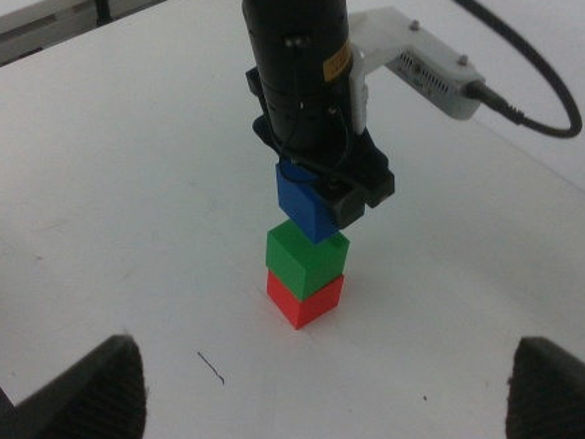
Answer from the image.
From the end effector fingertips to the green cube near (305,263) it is 36.8 cm.
